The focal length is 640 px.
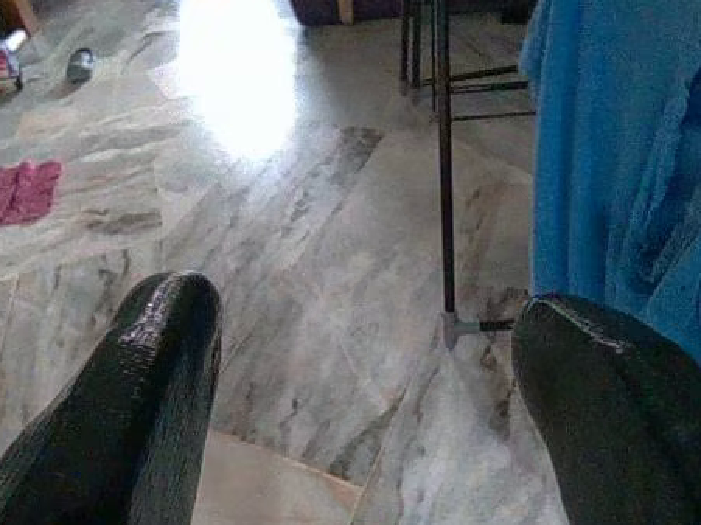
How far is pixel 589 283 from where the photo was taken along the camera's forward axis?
55.7 cm

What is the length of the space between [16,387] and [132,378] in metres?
1.09

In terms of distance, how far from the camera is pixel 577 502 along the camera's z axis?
83 mm

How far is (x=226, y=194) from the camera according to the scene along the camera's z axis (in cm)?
133.9

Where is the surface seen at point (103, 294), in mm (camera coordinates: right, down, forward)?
(-454, 59, 1149)

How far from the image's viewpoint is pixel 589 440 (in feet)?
0.26

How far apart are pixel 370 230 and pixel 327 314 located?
8.71 inches

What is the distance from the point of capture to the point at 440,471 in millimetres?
852

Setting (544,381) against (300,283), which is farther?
(300,283)

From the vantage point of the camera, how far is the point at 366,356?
39.32 inches

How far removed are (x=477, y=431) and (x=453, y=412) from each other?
0.04 meters

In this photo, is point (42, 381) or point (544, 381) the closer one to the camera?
point (544, 381)

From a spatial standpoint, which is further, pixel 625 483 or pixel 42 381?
pixel 42 381

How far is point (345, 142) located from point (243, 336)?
577mm

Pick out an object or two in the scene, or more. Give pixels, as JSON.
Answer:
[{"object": "blue garment", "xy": [670, 166]}]

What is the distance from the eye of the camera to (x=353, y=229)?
122.1 cm

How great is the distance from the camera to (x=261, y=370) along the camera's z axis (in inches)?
39.21

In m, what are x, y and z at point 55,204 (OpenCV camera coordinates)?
(-0.647, -0.128, 1.368)
